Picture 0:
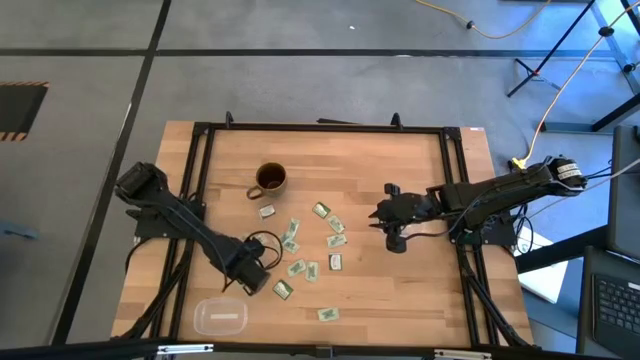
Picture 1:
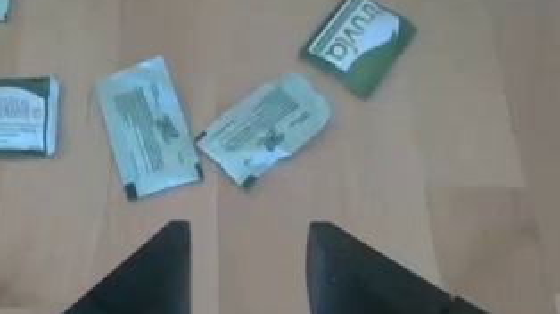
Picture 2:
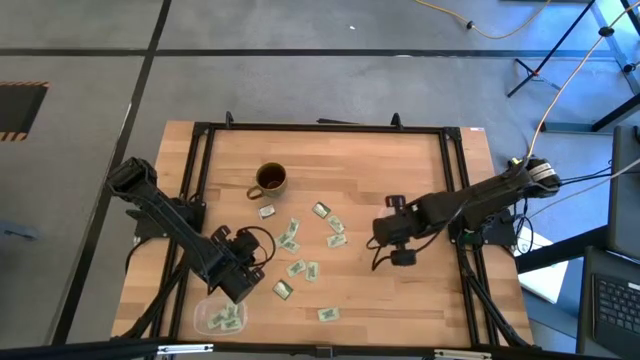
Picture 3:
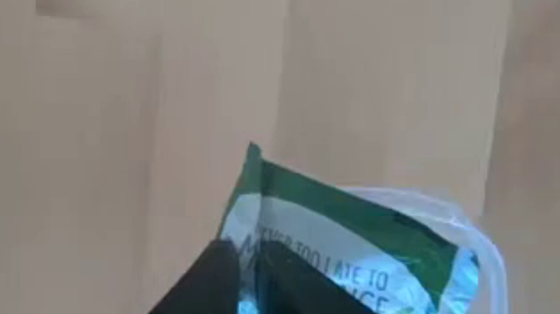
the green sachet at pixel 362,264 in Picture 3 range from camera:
4.4 inches
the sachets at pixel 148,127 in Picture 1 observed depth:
10.1 inches
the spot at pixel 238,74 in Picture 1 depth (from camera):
10.9 inches
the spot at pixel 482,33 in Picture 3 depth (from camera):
9.9 inches
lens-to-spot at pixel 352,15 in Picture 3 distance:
9.3 inches
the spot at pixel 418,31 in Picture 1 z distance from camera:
12.1 inches
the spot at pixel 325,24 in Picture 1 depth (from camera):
11.7 inches
